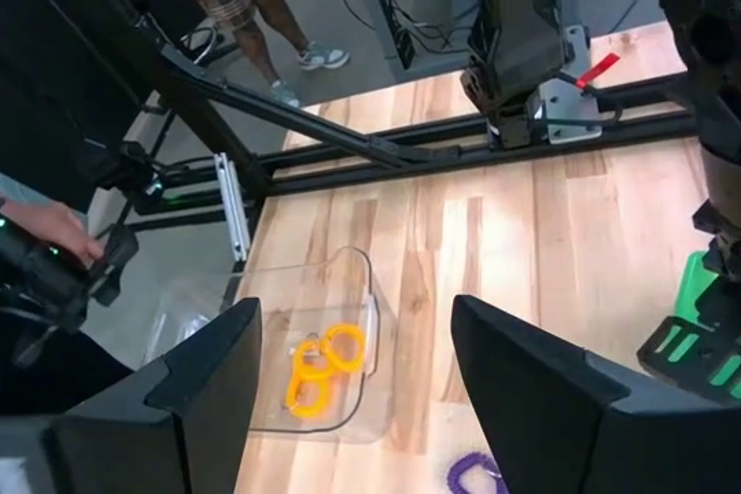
Operator: The gripper should point straight at the purple spring keychain at (472, 460). How far must it move in each in-plane direction?
Robot: Approximately 0.117 metres to the right and 0.251 metres down.
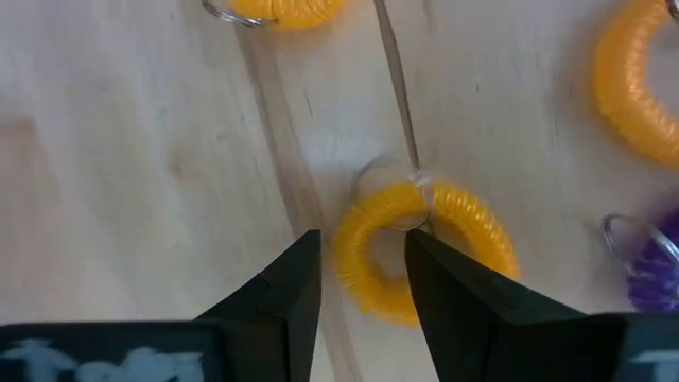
Operator: The gripper should point straight at the orange spring keychain at (644, 123). How far must it move in each in-plane direction?
Robot: Approximately 0.069 metres to the right and 0.040 metres up.
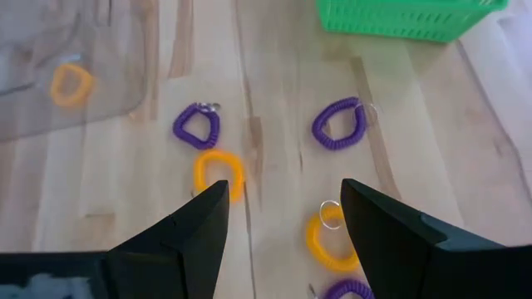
Operator: The gripper should point straight at the basket at (429, 20). How far must it move in each in-plane direction?
Robot: Approximately 0.133 metres to the right and 0.078 metres up.
